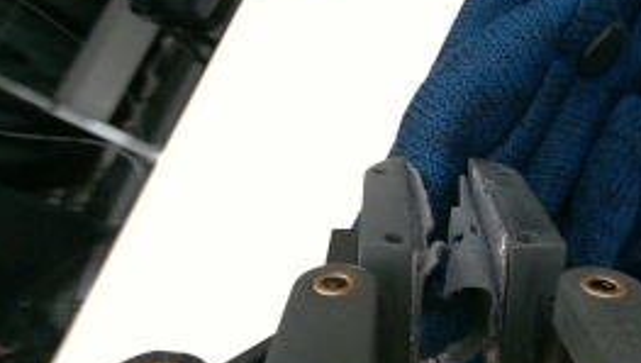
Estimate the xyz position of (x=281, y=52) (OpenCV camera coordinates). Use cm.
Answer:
(-3.0, -10.4, 43.2)

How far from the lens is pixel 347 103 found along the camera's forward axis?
0.352m

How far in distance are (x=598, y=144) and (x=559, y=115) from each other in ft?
0.034

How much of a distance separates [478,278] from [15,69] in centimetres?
213.4

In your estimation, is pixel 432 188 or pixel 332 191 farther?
pixel 332 191

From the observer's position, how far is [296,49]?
0.420m

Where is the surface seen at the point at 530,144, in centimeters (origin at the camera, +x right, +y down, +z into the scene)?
(4.2, -0.7, 10.1)

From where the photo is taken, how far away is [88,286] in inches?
76.36

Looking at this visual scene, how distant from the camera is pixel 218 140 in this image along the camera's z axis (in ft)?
1.455

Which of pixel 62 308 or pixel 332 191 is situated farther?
pixel 62 308

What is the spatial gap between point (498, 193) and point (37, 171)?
2220 millimetres

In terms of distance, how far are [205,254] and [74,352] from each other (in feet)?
0.524

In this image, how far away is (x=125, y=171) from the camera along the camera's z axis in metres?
2.095

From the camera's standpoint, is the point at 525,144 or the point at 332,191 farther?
the point at 332,191

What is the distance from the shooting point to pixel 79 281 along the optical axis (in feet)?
6.545

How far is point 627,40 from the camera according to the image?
0.095 meters

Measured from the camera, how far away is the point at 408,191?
9.3cm
